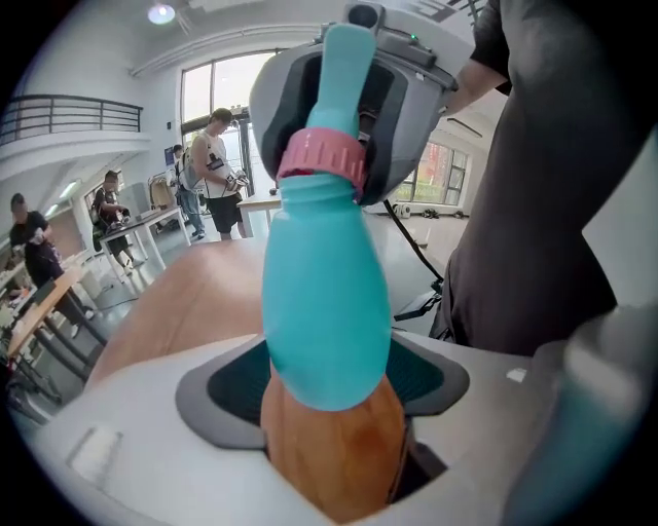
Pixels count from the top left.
- Depth estimate for the spray bottle at (328,307), please. In cm, please. A rough figure will do.
= 7
- Which would the camera see as farther away: point (324,360) or point (213,324)?
= point (213,324)
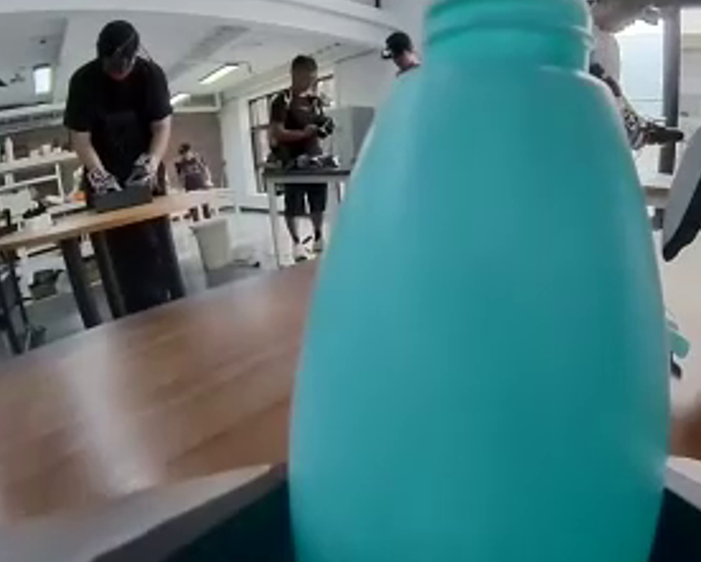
- Depth estimate for the teal spray bottle at (473,352), please. In cm, please. A rough figure will do.
= 6
- Which would the camera see as farther away: point (270,247) or point (468,408)?
= point (270,247)
